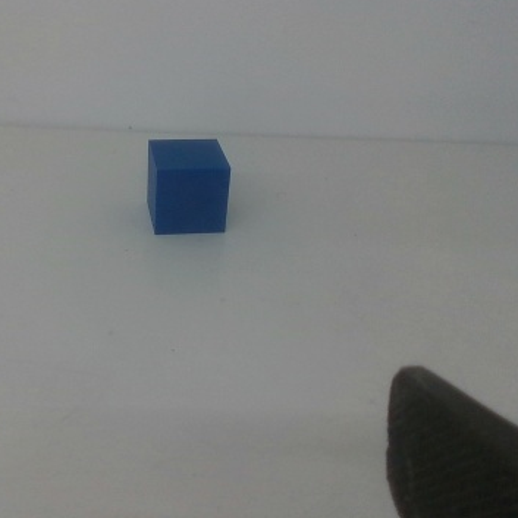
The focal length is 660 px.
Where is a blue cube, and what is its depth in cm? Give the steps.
Location: (188, 165)
Opposite edges: (188, 140), (188, 232)
Span in pixels = 232 − 140 = 92 px
Physical span ≈ 6.7 cm
Distance = focal length × physical span ÷ span in pixels = 660 × 6.7 ÷ 92 = 48.1 cm
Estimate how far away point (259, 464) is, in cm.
30.3
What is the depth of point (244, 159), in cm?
59.1
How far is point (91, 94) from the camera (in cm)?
61.3
